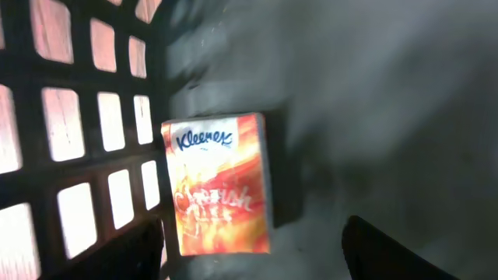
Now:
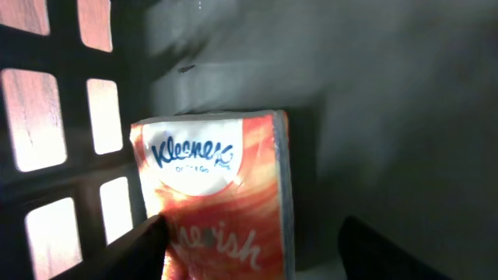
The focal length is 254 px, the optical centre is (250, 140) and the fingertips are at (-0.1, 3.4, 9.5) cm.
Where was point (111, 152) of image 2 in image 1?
[147, 143]
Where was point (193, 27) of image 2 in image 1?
[197, 58]
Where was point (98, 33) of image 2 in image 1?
[138, 66]
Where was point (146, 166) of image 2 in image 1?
[171, 151]
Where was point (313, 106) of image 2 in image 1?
[282, 110]
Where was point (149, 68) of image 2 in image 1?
[168, 87]
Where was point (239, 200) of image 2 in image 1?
[236, 167]
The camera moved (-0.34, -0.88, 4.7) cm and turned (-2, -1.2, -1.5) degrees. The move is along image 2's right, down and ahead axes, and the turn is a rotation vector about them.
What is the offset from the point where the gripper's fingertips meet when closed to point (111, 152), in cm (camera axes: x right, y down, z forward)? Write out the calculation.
In image 1: (147, 143)
Lens distortion: small
Without the rotation = (147, 143) rotated by (2, 1.2, 1.5) degrees = (153, 132)
Shift in x = 153 − 111 = 42 px
Pixels from centre = 153 − 250 = -97 px
Depth = (focal length × move right − pixels from centre × move ahead) / shift = (254 × (-0.34) − (-97) × 4.7) / 42 = (-86.36 − (-455.9)) / 42 = 369.54 / 42 = 8.8 cm
Right of the camera = (x − centre x) × depth / focal length = (111 − 250) × 8.8 / 254 = -4.8 cm
Down from the camera = (y − centre y) × depth / focal length = (152 − 140) × 8.8 / 254 = 0.4 cm
Offset = (right, down, depth) − fingertips = (-4.8, 0.4, 8.8) − (-0.1, 3.4, 9.5) = (-4.7, -3.0, -0.7) cm
Between the fingers? no
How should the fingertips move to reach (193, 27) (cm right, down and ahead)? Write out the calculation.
In image 1: (197, 58)
Lens distortion: small
Without the rotation = (197, 58) rotated by (2, 1.2, 1.5) degrees = (204, 47)
Shift in y = 47 − 27 = 20 px
Pixels from centre = 47 − 140 = -93 px
Depth = (focal length × move down − pixels from centre × move ahead) / shift = (254 × (-0.88) − (-93) × 4.7) / 20 = (-223.52 − (-437.1)) / 20 = 213.58 / 20 = 10.7 cm
Right of the camera = (x − centre x) × depth / focal length = (193 − 250) × 10.7 / 254 = -2.4 cm
Down from the camera = (y − centre y) × depth / focal length = (27 − 140) × 10.7 / 254 = -4.8 cm
Offset = (right, down, depth) − fingertips = (-2.4, -4.8, 10.7) − (-0.1, 3.4, 9.5) = (-2.3, -8.2, 1.2) cm
Between the fingers? no
